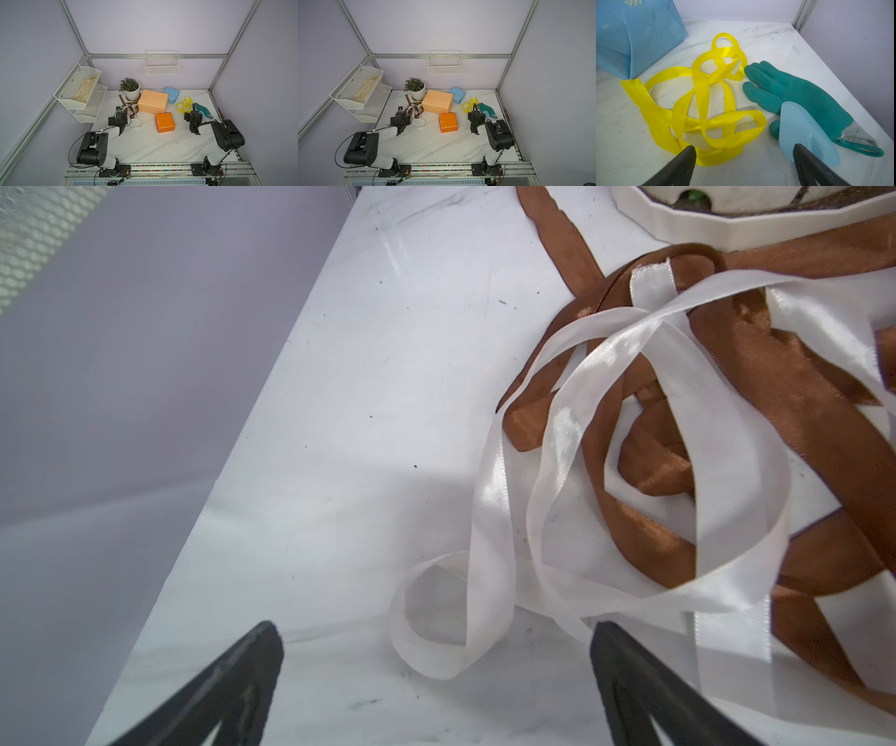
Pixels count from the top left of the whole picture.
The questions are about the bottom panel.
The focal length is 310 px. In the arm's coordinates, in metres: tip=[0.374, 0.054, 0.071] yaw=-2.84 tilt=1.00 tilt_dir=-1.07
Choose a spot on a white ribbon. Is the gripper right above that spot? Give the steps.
White ribbon: at (488, 525)
Where the gripper would land: (477, 640)
Error right in the image ~ 0.009 m
Error up in the image ~ 0.047 m
Image right, in the arm's axes = (cos(yaw), sin(yaw)) = (cos(-2.84), sin(-2.84)) = (-0.955, -0.297)
Image up, in the arm's axes = (-sin(yaw), cos(yaw)) = (0.297, -0.955)
Move = error right * image right + error up * image up = 0.009 * (-0.955, -0.297) + 0.047 * (0.297, -0.955) = (0.005, -0.048) m
Goal = tip + move = (0.374, 0.054) + (0.005, -0.048) = (0.379, 0.006) m
Length of the move = sqrt(0.005**2 + (-0.048)**2) = 0.048 m
Lined up (within 0.02 m)? 0.048 >= 0.02, so no
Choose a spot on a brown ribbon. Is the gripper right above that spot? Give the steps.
Brown ribbon: at (794, 381)
Where the gripper would land: (477, 640)
Error right in the image ~ 0.139 m
Error up in the image ~ 0.084 m
Image right, in the arm's axes = (cos(yaw), sin(yaw)) = (cos(-2.84), sin(-2.84)) = (-0.955, -0.297)
Image up, in the arm's axes = (-sin(yaw), cos(yaw)) = (0.297, -0.955)
Move = error right * image right + error up * image up = 0.139 * (-0.955, -0.297) + 0.084 * (0.297, -0.955) = (-0.108, -0.122) m
Goal = tip + move = (0.374, 0.054) + (-0.108, -0.122) = (0.266, -0.068) m
Length of the move = sqrt((-0.108)**2 + (-0.122)**2) = 0.163 m
Lined up (within 0.02 m)? 0.163 >= 0.02, so no
